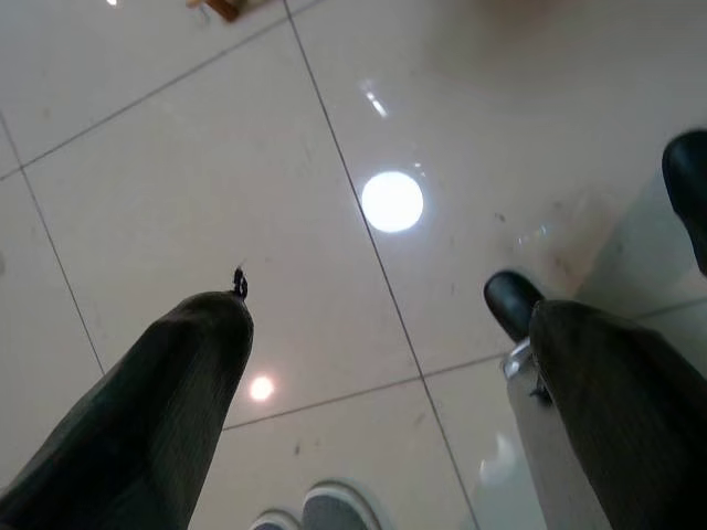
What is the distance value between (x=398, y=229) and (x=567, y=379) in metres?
0.588

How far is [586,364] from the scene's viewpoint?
7.7 cm

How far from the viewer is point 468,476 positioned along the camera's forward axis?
691mm

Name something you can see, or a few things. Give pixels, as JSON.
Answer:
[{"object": "glossy tiled floor", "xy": [221, 166]}]

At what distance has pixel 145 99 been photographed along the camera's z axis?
0.769 m

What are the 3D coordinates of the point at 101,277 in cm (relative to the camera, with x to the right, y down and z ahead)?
(-50.6, 1.8, 86.6)

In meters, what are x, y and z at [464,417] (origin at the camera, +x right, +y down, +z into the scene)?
(0.158, 0.226, 0.672)

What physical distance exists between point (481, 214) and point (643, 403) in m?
0.588

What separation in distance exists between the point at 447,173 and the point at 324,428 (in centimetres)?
45.7

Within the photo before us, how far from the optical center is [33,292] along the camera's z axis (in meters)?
0.921

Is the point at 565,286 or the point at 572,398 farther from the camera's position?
the point at 565,286

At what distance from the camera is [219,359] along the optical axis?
0.080 m

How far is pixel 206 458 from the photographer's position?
7.9 centimetres

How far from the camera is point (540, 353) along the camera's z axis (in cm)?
9.5

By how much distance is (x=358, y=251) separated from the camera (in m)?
0.686

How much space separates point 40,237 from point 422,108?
0.794m

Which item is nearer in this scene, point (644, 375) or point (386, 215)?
point (644, 375)
